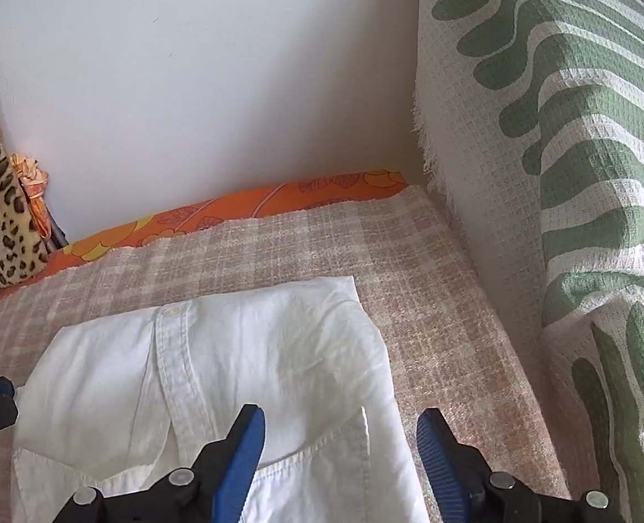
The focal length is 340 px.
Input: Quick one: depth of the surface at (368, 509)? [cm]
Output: 11.6
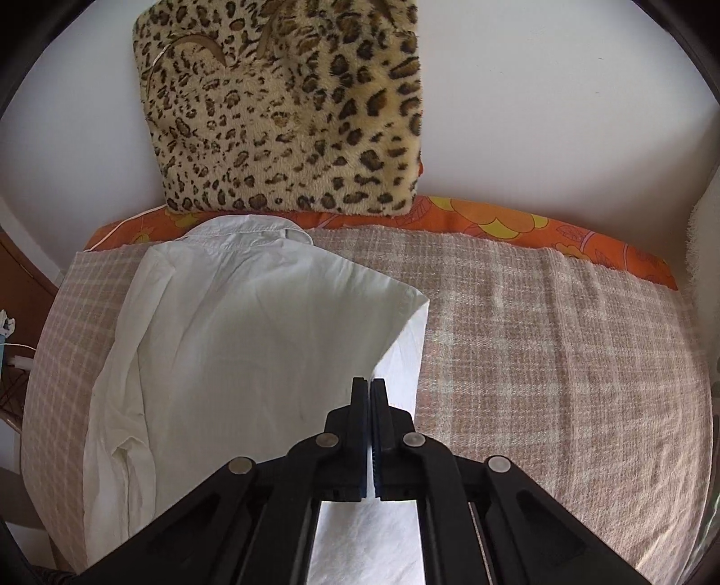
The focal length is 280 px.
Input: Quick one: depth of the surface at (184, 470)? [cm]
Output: 16.5
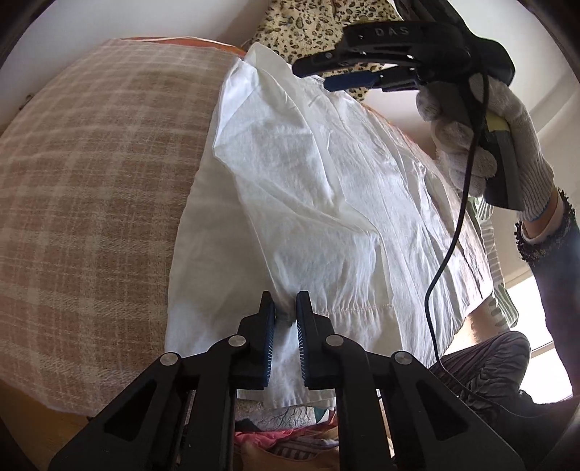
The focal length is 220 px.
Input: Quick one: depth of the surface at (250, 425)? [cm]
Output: 32.2
